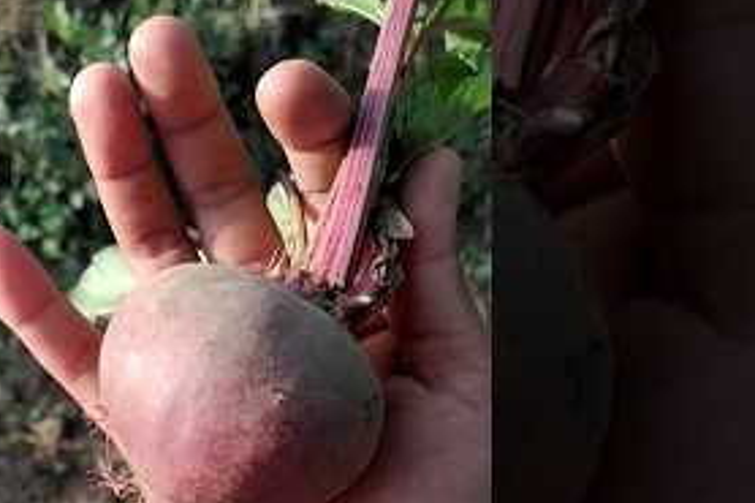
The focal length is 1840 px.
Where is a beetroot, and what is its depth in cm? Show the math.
Position in the image: (234, 398)
Edge pixels: (109, 327), (365, 469)
Span in the image = √((365 − 109)² + (469 − 327)²) = 293 px
Actual span ≈ 7.0 cm
Depth = focal length × actual span / span in the image = 1840 × 7.0 / 293 = 44.0 cm
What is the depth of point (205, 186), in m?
0.528
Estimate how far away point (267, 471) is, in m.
0.441
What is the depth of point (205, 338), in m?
0.437
